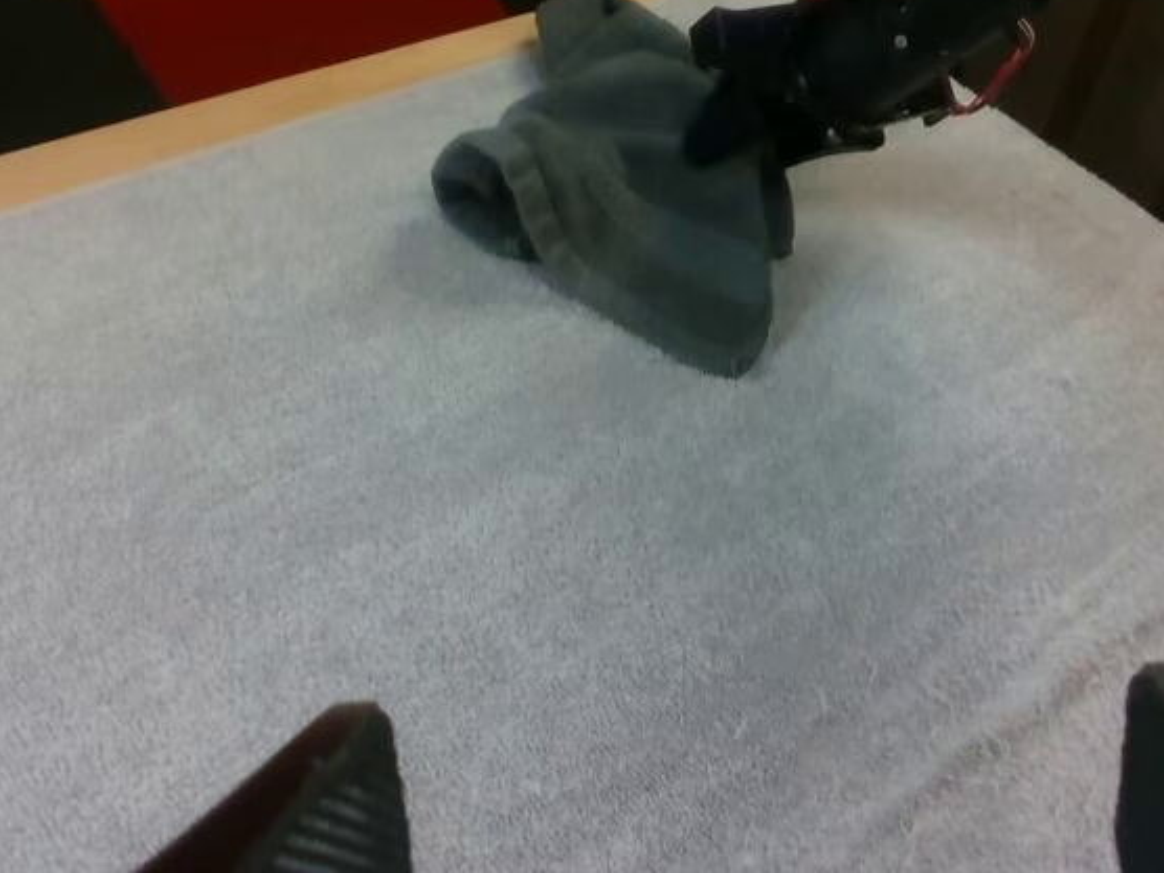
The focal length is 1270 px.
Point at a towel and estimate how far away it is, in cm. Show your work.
Position in the image: (620, 222)
Edge pixels: (515, 100), (786, 254)
Apparent span = sqrt((786 - 515)^2 + (254 - 100)^2) = 312 px
Physical span ≈ 14.8 cm
Distance from the camera = focal length * physical span / apparent span = 1270 * 14.8 / 312 = 60.2 cm
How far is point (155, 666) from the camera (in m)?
0.417
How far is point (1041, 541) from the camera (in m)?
0.528
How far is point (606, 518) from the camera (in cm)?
49.2
